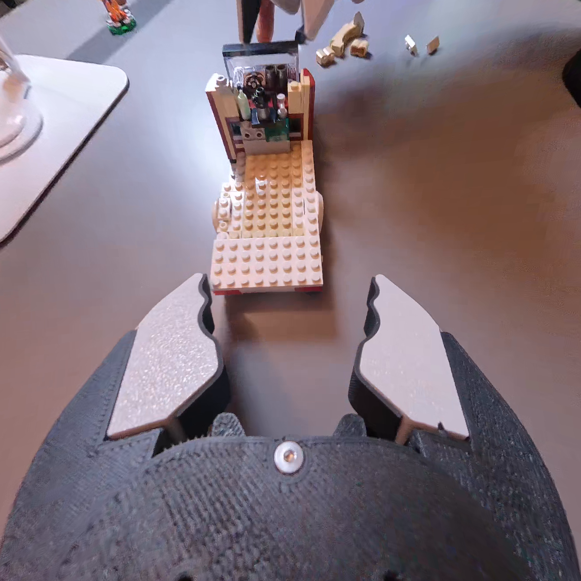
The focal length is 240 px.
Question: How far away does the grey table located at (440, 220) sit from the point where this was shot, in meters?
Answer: 0.173

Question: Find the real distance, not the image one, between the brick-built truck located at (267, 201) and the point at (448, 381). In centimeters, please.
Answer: 14.0

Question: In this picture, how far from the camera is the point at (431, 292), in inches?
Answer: 6.1

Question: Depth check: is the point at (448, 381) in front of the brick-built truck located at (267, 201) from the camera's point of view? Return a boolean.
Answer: true

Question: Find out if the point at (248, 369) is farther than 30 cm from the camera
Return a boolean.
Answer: false

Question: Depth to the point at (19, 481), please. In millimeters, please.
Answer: 128

